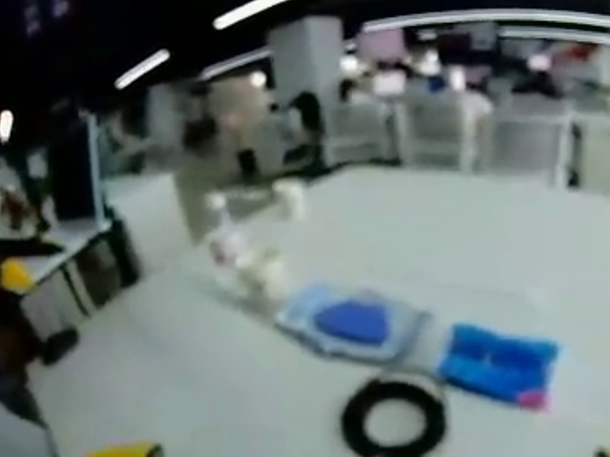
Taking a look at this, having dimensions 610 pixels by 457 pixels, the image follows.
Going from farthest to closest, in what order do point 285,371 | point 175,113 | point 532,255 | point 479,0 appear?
point 175,113 > point 479,0 > point 532,255 > point 285,371

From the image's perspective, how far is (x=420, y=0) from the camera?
4.826 metres

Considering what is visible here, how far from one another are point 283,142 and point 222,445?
3243 mm

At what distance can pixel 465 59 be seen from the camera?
291.7cm

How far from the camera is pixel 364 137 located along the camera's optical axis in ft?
10.043

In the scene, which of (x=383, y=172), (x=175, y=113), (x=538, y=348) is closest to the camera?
(x=538, y=348)

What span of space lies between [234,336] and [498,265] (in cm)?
44.2

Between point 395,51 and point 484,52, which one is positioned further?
point 395,51

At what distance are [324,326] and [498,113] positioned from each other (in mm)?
1447

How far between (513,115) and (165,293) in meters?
1.560

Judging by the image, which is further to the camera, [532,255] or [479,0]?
[479,0]

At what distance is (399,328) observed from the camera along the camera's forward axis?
449 millimetres

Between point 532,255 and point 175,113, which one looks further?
point 175,113

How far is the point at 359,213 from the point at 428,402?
0.595 metres

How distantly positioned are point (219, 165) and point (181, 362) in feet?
17.902

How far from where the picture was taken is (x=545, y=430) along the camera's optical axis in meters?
0.263

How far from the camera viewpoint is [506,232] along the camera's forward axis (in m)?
0.662

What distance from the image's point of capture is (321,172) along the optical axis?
3.192m

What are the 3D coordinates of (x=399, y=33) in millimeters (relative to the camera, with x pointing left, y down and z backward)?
(-814, -1943, -3169)

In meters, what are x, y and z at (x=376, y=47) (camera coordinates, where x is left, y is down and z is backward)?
(-0.629, -1.838, -3.334)

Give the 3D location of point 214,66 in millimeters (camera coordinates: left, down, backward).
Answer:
(1597, -2737, -5663)

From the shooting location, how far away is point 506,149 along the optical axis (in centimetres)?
155.1

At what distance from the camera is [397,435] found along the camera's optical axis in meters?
0.310
